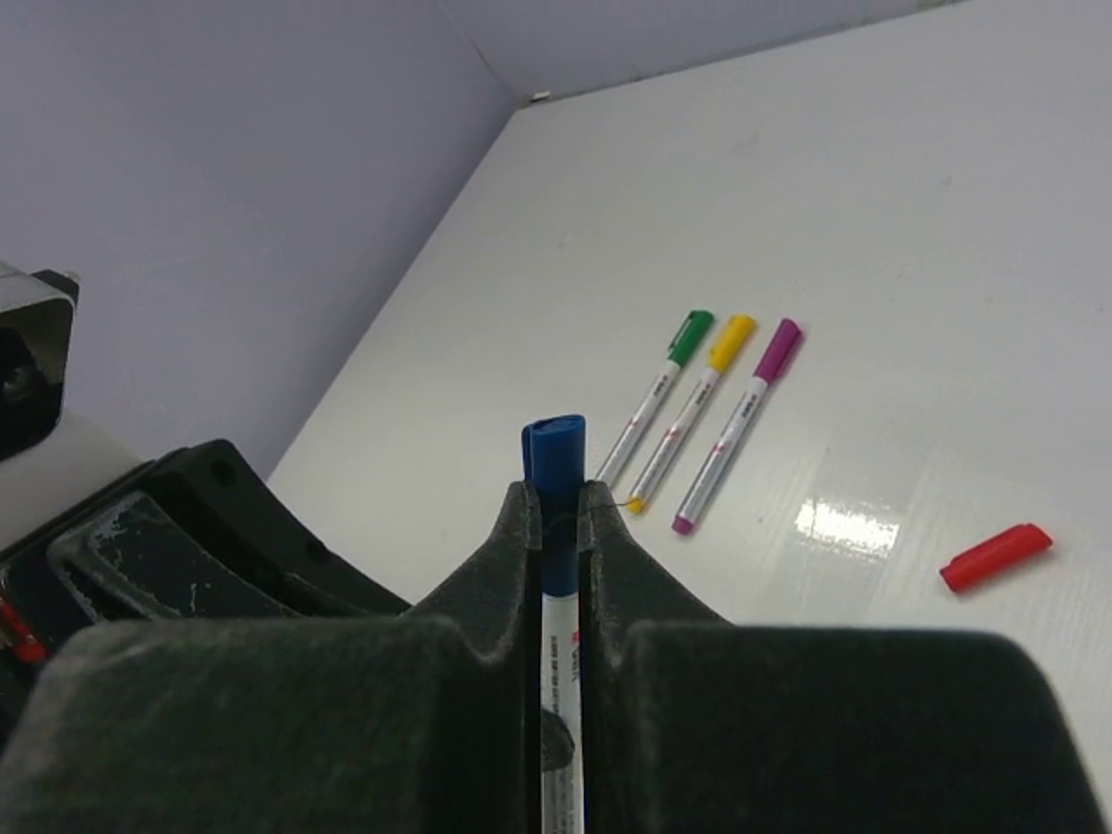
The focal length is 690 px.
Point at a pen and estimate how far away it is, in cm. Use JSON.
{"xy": [782, 346], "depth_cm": 39.1}
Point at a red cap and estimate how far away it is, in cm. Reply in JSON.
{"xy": [1025, 539], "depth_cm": 27.0}
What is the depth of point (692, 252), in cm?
49.4
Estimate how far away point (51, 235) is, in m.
0.570
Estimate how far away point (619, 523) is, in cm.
11.6
